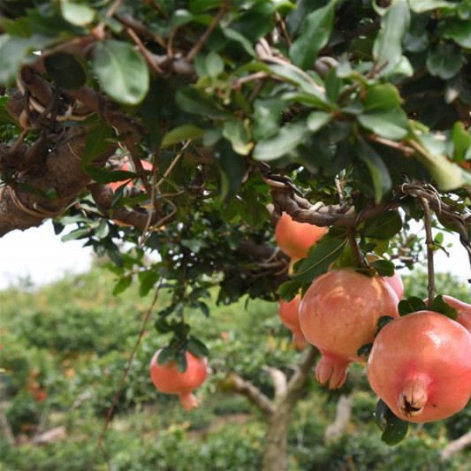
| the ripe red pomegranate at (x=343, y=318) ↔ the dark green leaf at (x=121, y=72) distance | 0.334 metres |
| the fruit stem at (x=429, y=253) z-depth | 0.936 metres |
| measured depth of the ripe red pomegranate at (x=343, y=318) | 0.911 metres |
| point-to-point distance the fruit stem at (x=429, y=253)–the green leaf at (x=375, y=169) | 0.235 metres |
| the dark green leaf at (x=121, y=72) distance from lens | 0.679 metres |
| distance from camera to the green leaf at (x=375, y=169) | 0.716 metres |
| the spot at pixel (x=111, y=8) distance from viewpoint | 0.682 metres |
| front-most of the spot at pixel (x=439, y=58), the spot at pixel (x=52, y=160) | the spot at pixel (x=439, y=58) |
